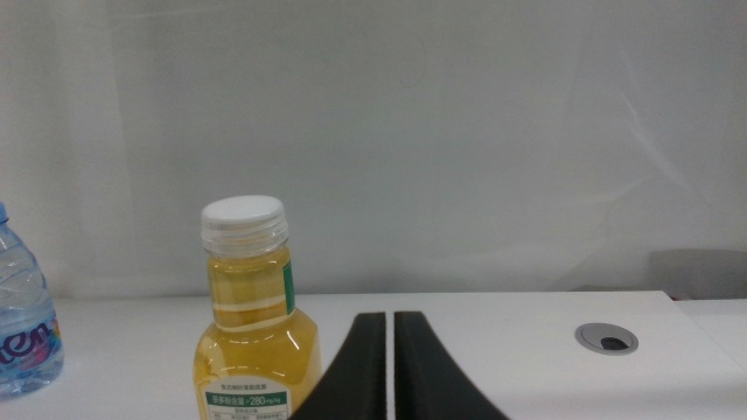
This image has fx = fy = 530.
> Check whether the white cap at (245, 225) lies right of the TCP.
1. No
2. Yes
1
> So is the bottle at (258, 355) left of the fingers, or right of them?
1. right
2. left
2
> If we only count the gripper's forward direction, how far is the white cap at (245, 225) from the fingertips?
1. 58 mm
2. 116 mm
2
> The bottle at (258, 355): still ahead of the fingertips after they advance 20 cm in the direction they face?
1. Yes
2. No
2
